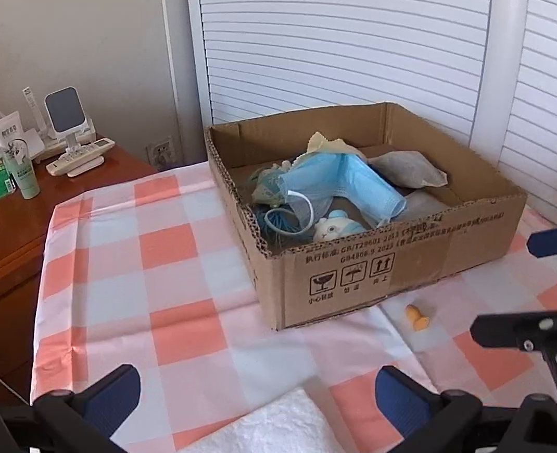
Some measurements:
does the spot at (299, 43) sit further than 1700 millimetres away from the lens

No.

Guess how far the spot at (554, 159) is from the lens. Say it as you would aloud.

Four hundred thirty-one millimetres.

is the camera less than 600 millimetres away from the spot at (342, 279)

Yes.

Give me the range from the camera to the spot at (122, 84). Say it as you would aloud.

Nine hundred ten millimetres.

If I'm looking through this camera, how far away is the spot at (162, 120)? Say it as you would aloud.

One thousand forty-four millimetres.

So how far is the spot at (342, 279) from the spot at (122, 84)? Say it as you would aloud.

Eight hundred eighty-two millimetres.

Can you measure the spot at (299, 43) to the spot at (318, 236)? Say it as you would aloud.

Five hundred seventy millimetres.

